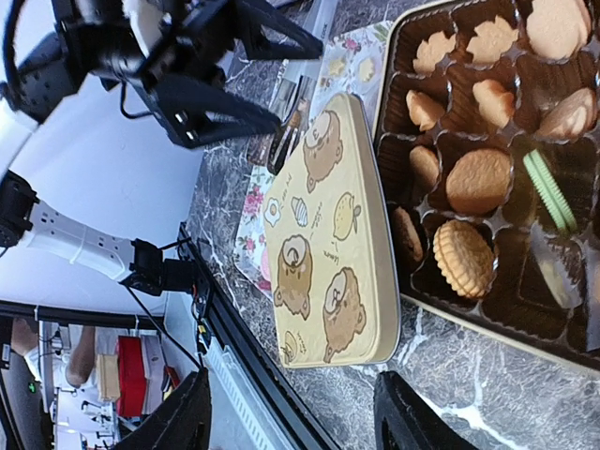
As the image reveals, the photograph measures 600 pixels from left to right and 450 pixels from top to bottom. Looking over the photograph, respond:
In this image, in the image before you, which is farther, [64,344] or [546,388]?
[64,344]

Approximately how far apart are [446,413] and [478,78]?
20.8cm

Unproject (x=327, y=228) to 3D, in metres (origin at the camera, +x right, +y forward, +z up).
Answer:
(0.025, 0.219, -0.002)

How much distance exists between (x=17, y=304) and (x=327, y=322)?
0.826m

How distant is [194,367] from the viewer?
1.842ft

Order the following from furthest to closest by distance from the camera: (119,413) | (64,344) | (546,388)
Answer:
1. (64,344)
2. (119,413)
3. (546,388)

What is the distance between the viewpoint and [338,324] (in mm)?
184

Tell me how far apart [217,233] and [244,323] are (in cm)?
18.4

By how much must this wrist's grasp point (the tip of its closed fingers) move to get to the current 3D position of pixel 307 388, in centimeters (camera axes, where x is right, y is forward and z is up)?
(1.5, 20.0, -11.1)

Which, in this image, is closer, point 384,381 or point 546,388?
point 384,381

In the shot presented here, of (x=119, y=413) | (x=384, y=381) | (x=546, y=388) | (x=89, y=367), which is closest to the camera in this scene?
(x=384, y=381)

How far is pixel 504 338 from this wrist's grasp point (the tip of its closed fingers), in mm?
90

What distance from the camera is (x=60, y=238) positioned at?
1.287ft

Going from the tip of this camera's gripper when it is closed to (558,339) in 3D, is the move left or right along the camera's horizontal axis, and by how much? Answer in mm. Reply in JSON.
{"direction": "right", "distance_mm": 105}

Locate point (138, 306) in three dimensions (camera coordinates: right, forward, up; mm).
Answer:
(-405, 767, -212)

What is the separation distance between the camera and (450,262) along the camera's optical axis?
14.1cm

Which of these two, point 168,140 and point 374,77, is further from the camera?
point 168,140

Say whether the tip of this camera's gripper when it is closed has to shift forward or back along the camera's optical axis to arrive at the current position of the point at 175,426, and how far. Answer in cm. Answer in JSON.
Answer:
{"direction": "back", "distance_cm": 2.8}

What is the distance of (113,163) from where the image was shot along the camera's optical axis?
0.650 meters

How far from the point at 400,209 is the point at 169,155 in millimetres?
652

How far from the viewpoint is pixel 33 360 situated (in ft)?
2.933

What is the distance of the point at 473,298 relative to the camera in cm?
13.5

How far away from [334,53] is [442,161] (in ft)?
0.756

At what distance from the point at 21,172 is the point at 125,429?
3.400m

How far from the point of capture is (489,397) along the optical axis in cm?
15.0

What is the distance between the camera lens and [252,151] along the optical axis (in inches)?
18.00

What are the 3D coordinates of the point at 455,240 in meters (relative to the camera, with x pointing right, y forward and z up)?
(0.081, 0.146, -0.007)
